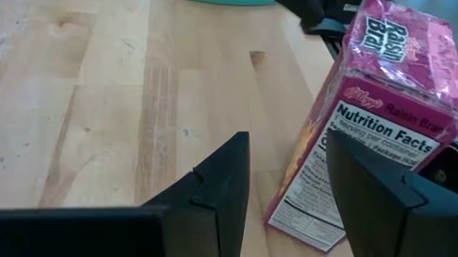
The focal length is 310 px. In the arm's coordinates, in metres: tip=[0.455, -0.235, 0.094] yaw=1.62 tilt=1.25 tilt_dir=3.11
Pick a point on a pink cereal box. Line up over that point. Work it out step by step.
Pink cereal box: at (391, 98)
Spot straight below the gripper: (236, 252)
Gap right in the image: about 0.027 m
Gap up in the image: about 0.003 m
Image right, in the arm's axes = (cos(yaw), sin(yaw)) = (cos(1.62), sin(1.62)) = (-0.049, 0.999)
Image up, in the arm's axes = (-sin(yaw), cos(yaw)) = (-0.999, -0.049)
Move = gap right * image right + gap up * image up = 0.027 * (-0.049, 0.999) + 0.003 * (-0.999, -0.049) = (-0.004, 0.027) m
Goal = tip + move = (0.455, -0.235) + (-0.004, 0.027) = (0.451, -0.208) m
Length of the move = sqrt((-0.004)^2 + 0.027^2) = 0.027 m
Lined up to begin with (within 0.02 m)? 0.027 >= 0.02, so no
